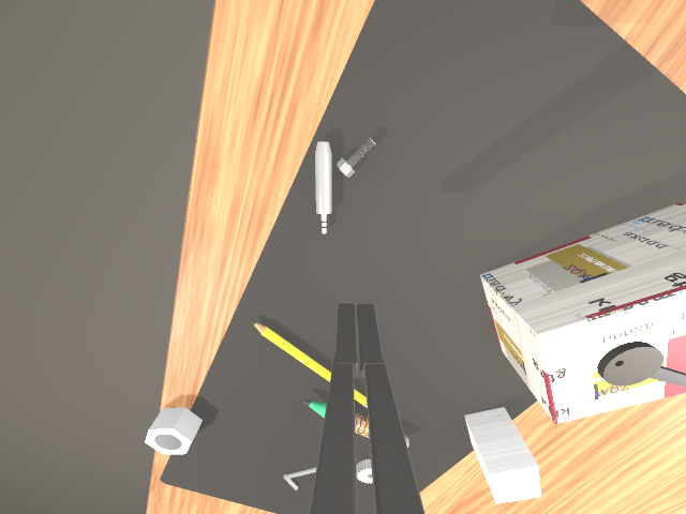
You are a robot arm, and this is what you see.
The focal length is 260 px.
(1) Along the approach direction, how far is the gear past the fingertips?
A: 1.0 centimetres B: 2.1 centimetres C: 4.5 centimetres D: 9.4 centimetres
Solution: C
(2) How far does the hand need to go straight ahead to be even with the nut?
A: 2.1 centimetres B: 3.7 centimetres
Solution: B
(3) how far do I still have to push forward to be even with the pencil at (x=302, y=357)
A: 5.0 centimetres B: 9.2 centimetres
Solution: A
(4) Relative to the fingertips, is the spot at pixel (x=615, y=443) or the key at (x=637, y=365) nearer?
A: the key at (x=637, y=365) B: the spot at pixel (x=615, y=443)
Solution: A
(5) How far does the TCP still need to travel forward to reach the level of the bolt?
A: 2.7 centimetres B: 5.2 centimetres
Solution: B
